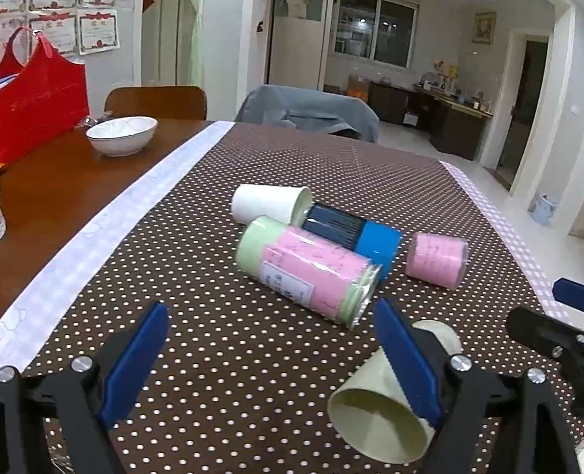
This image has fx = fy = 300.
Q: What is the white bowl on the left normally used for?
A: It is normally used for holding or serving food.
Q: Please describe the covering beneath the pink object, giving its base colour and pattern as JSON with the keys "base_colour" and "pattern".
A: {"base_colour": "dark brown", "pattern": "light dots"}
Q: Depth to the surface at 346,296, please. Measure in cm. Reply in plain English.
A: The camera depth at the surface at 346,296 is 24.8 cm.
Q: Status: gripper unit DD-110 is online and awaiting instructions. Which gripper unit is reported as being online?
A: The gripper unit reported as being online is DD-110.
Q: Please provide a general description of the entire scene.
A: Several cup-like objects in pink, pale green, white and blue lie on their sides on a table in an indoor room. Dark gripper parts with blue sections are visible along the lower edge of the view. A white bowl and a red container stand toward the left, and a doorway and a cluttered counter appear in the background.
